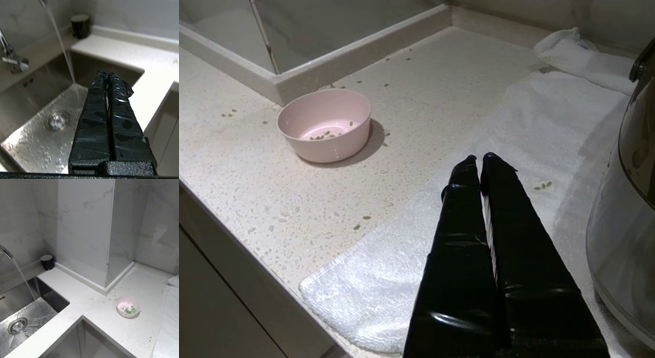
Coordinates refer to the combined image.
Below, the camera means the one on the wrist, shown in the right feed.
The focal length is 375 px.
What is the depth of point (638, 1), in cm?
57.2
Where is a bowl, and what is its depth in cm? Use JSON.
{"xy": [324, 124], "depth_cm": 53.6}
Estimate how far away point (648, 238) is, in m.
0.213
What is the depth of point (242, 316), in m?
0.748
